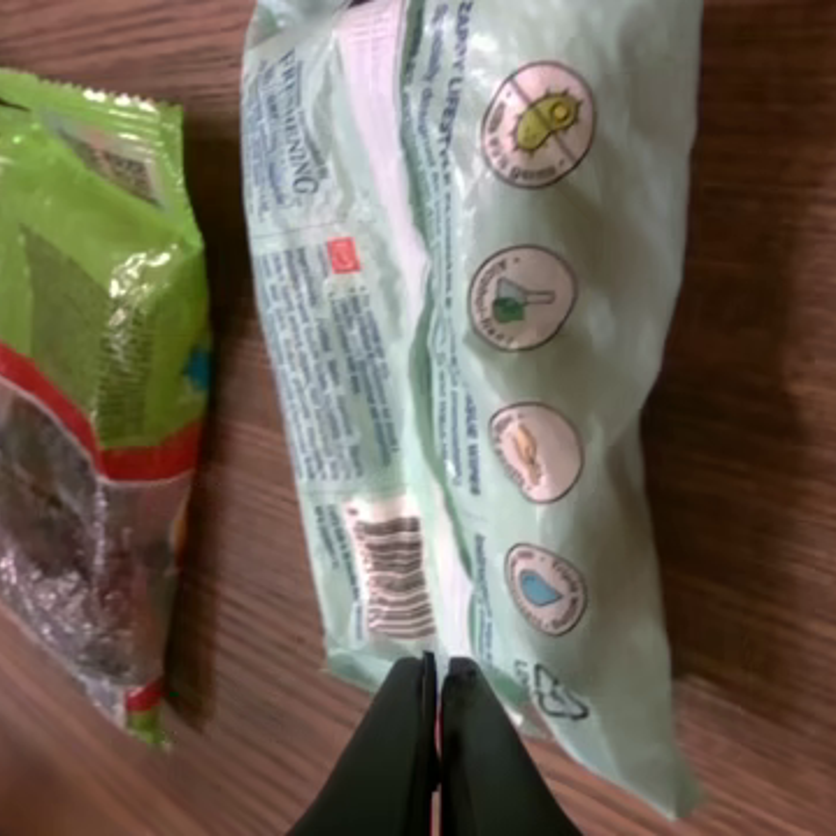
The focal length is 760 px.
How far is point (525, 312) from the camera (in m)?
0.088
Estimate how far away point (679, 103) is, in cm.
8.5
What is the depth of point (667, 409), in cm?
11.4
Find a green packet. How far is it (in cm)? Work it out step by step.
Position in the image: (42, 300)
Opposite edges: (16, 72), (75, 675)
Apparent span = √((75 − 16)² + (675 − 72)²) = 606 px
Real span ≈ 14.9 cm
Depth = focal length × real span / apparent span = 760 × 14.9 / 606 = 18.7 cm
